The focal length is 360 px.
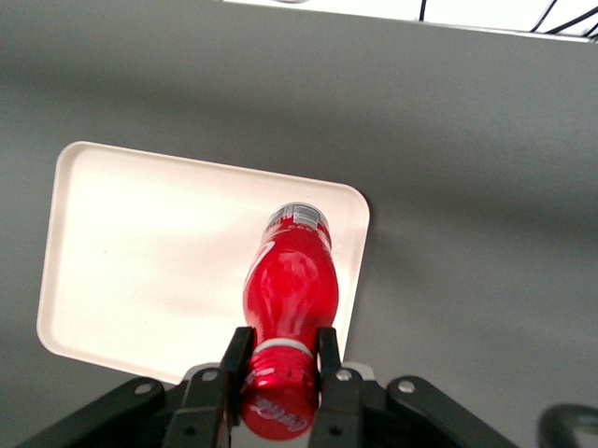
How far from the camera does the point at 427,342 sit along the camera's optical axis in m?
0.406

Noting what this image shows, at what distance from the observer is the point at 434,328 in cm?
40.5

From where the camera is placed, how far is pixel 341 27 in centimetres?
40.5

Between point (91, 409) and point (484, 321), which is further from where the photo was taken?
point (484, 321)

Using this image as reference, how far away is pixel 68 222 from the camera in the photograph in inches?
17.71

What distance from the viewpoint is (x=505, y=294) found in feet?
1.296

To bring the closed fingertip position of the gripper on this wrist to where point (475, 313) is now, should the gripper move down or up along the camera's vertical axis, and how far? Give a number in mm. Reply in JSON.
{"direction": "down", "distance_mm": 46}

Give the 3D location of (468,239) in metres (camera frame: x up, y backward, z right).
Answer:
(-0.017, -0.397, 0.183)

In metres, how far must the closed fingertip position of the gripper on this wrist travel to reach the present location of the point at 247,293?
0.030

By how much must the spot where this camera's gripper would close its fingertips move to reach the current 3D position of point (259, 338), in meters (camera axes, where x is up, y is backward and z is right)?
(0.008, 0.012, -0.008)

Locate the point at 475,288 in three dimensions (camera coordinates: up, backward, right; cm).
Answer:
(-7.2, -39.8, 19.1)

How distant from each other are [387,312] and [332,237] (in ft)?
0.348

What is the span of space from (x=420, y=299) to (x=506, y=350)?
0.111m

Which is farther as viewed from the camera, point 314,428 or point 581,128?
point 581,128

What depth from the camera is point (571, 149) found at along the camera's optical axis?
38.2 centimetres

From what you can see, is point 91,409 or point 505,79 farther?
point 505,79

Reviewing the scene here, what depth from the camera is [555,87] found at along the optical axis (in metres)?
0.382

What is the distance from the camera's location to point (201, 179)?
1.404ft

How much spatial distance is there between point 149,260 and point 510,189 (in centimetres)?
42.5

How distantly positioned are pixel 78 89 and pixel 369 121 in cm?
35.9

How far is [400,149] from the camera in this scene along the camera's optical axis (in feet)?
1.319

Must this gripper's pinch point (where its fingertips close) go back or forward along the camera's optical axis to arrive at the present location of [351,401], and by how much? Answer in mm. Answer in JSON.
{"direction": "back", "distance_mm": 60}

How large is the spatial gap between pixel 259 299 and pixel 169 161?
0.327 m

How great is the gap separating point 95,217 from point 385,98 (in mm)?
377

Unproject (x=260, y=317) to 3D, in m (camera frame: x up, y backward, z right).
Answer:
(-0.039, -0.150, -0.018)
